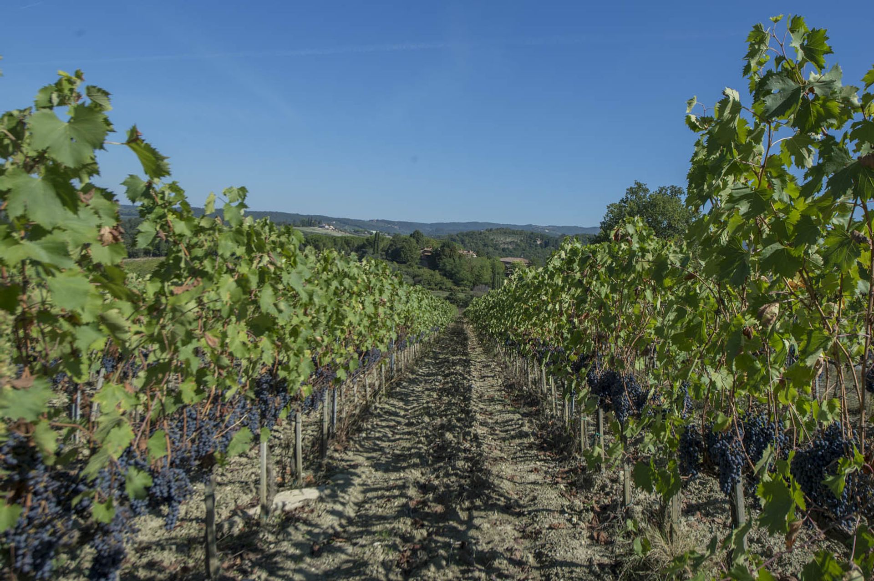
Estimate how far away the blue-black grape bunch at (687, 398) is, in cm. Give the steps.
Edge pixels: (684, 381), (685, 418)
Real size ≈ 27.4 cm
Size in the image = √((685 − 684)² + (418 − 381)²) = 37 px
Focal length ≈ 510 px
Distance from the camera = focal length × real size ÷ size in the image = 510 × 27.4 ÷ 37 = 377.7 cm
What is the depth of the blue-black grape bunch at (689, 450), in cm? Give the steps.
Edge pixels: (691, 424), (691, 476)
Real size ≈ 31.4 cm
Size in the image = 476 − 424 = 52 px
Distance from the camera = focal length × real size ÷ size in the image = 510 × 31.4 ÷ 52 = 308.0 cm
